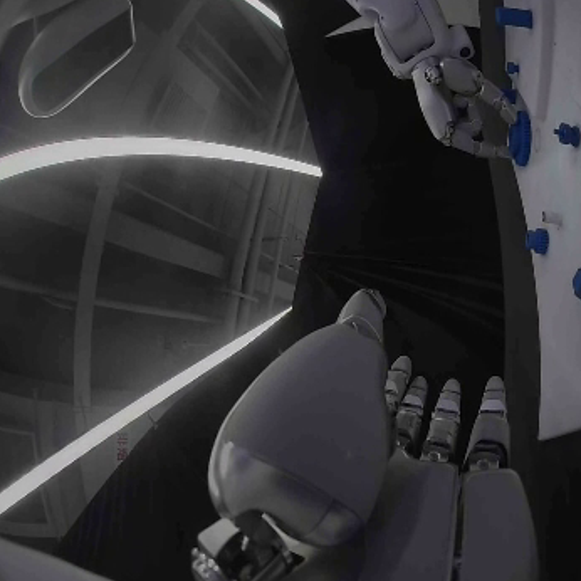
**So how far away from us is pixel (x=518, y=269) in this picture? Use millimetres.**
approximately 195 millimetres

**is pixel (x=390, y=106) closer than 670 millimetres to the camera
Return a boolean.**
false

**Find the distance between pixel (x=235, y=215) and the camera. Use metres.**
approximately 2.548 metres

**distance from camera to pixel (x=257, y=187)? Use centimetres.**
approximately 235.4 centimetres

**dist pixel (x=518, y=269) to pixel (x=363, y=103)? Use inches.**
approximately 51.7 inches

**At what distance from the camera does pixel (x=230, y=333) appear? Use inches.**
approximately 93.7 inches

